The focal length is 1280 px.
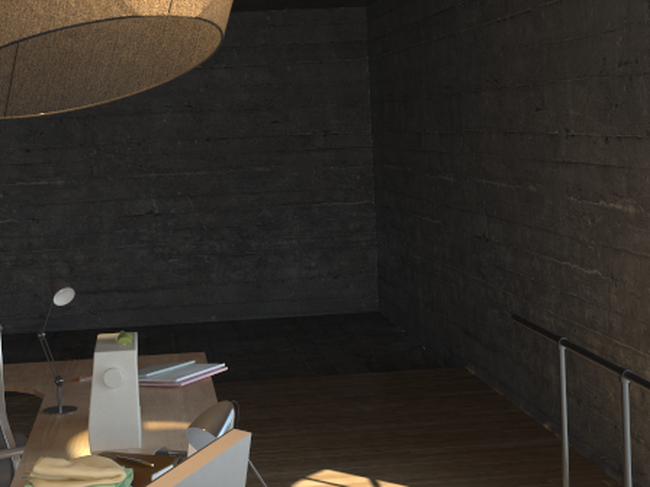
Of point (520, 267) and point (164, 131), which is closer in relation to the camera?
point (520, 267)

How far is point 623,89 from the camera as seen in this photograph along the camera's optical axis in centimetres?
516

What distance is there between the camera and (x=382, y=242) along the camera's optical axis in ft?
35.0

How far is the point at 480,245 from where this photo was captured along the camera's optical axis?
750cm

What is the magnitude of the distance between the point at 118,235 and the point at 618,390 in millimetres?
6037

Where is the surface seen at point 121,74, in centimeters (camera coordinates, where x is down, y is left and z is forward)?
(-26, 31, 192)

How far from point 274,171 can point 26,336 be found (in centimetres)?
247

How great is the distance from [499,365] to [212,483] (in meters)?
5.61

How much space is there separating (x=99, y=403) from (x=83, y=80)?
5.24 feet

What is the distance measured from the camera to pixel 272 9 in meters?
10.5

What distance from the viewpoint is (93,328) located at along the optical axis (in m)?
10.7

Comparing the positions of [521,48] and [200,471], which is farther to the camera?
[521,48]

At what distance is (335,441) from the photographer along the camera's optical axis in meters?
6.34

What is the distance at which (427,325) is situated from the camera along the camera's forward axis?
9.11 meters

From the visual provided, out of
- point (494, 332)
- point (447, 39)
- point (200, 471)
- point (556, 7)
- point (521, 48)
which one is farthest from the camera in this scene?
point (447, 39)

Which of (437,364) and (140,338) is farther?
(140,338)

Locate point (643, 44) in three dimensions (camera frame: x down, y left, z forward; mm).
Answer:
(-761, -1210, 4922)

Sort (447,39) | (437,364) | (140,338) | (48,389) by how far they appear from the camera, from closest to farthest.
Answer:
(48,389) → (447,39) → (437,364) → (140,338)

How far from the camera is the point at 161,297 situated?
423 inches

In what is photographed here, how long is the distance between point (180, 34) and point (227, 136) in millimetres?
8887

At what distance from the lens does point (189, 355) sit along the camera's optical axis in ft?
15.5

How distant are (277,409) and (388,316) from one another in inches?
143

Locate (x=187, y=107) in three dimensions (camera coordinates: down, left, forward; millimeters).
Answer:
(-1137, 1149, 10644)
